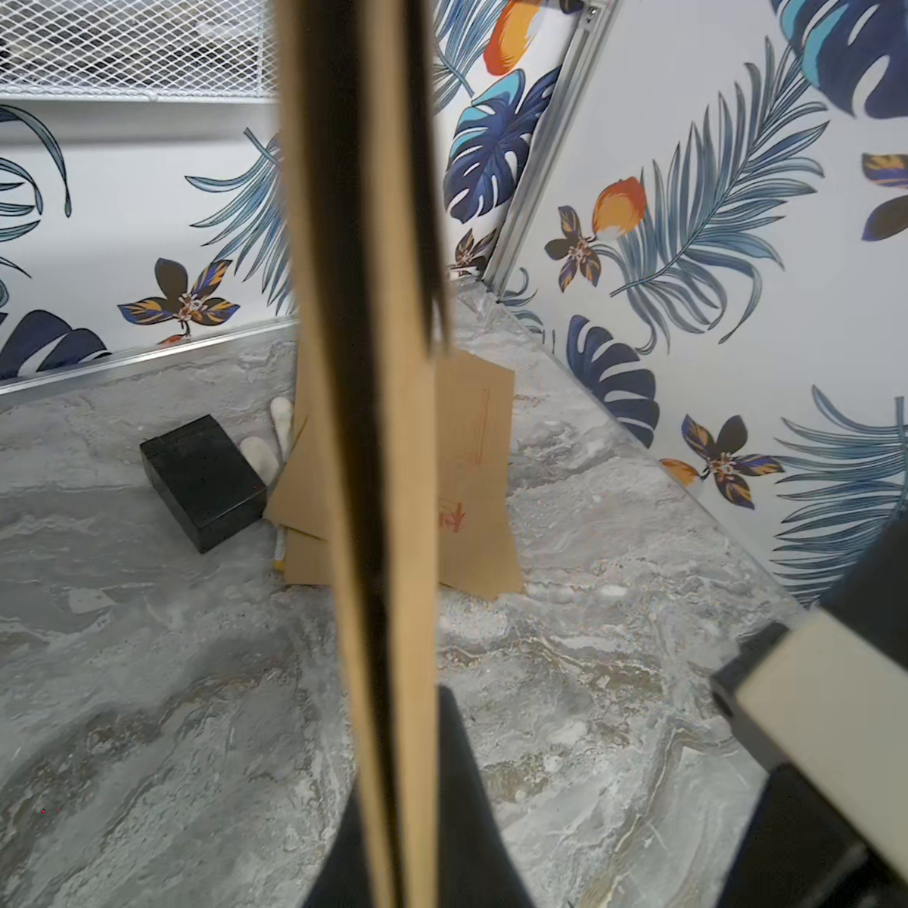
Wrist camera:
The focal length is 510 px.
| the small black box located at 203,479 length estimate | 11cm |
